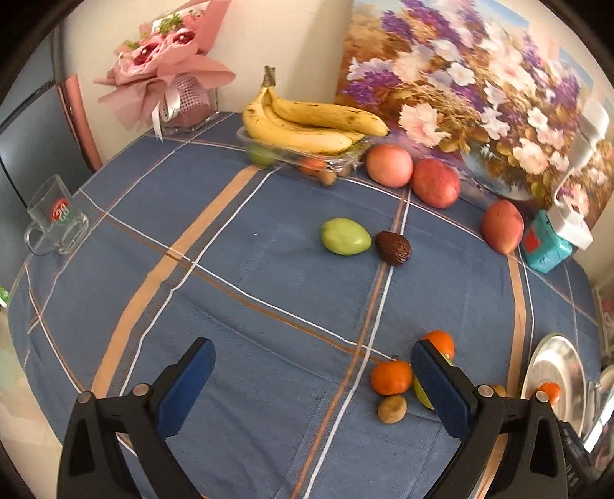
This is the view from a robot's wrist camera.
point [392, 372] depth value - 16.5 cm.
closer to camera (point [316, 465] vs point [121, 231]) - Point [316, 465].
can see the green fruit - YES.
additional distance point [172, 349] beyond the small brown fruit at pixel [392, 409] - 2.6 cm.
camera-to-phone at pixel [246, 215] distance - Phone not visible.
